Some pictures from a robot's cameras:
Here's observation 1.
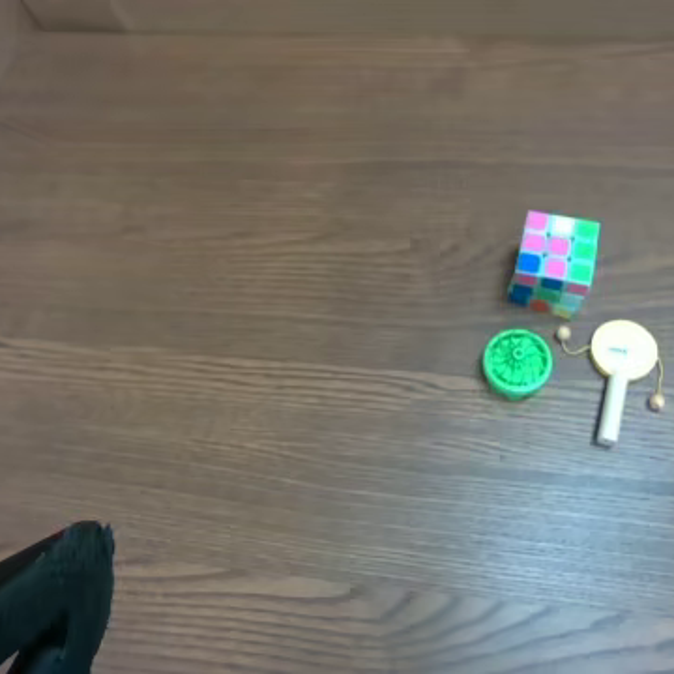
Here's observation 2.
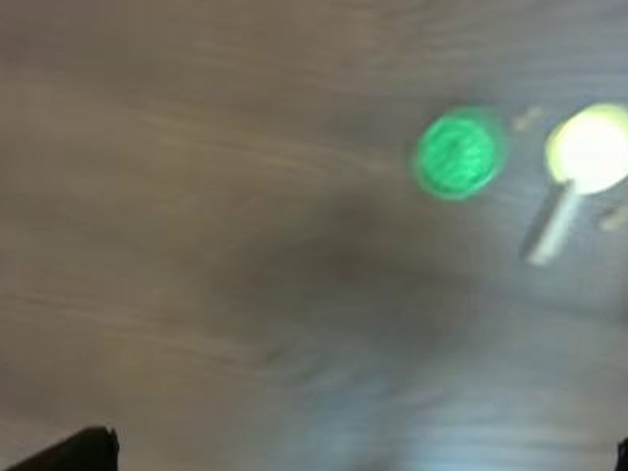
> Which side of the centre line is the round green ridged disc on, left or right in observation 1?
Right.
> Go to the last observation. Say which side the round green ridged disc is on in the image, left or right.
Right.
